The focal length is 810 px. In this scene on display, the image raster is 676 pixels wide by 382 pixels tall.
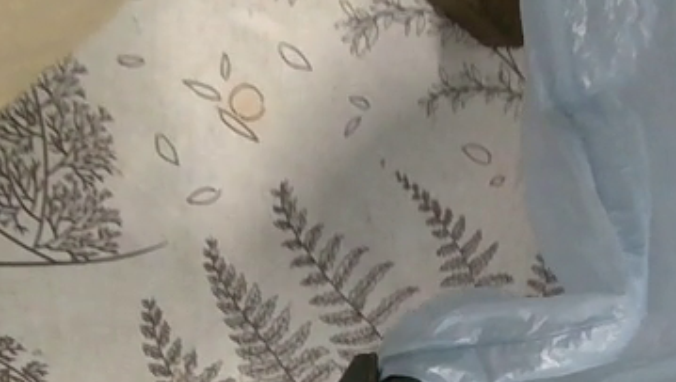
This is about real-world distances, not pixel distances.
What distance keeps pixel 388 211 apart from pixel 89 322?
0.230 ft

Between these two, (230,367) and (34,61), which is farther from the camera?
(230,367)

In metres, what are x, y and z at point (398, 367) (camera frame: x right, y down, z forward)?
(0.011, 0.031, 0.141)

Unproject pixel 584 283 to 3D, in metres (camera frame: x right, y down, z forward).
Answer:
(0.057, 0.021, 0.183)

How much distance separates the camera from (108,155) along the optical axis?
0.536 ft

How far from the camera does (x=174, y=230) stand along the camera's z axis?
0.558 ft

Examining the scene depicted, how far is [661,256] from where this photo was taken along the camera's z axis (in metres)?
0.191

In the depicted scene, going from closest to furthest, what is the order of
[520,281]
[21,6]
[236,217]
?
[21,6], [236,217], [520,281]

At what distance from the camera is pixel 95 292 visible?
6.50 inches

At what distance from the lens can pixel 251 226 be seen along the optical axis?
17.7 cm

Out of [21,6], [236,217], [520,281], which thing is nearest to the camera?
[21,6]

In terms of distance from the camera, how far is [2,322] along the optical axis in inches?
6.27

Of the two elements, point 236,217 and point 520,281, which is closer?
point 236,217

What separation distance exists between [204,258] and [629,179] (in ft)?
0.332

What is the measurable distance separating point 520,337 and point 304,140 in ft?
0.206

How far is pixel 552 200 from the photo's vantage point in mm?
189

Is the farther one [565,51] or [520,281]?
[520,281]

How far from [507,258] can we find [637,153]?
0.041 meters

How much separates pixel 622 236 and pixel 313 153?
2.96 inches

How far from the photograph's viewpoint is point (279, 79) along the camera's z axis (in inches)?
6.89

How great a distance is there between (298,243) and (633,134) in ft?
0.275

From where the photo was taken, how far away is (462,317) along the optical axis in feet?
0.491

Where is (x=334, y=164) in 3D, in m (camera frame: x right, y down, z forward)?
(-0.001, -0.006, 0.182)
